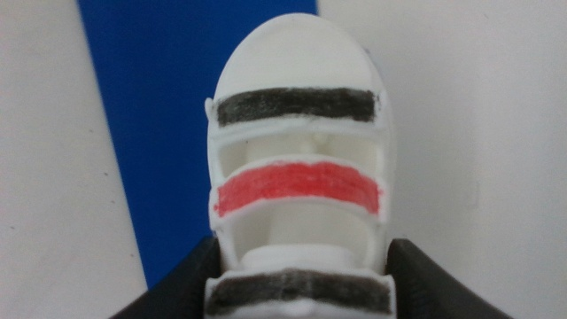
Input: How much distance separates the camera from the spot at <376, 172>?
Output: 0.140 metres from the camera.
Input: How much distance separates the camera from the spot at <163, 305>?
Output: 0.079 metres from the camera.
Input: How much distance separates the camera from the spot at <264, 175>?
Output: 0.110 metres from the camera.
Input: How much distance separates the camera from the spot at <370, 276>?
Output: 0.098 metres from the camera.
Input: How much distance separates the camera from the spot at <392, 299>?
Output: 0.096 metres from the camera.
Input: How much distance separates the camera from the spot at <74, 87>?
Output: 0.171 metres from the camera.
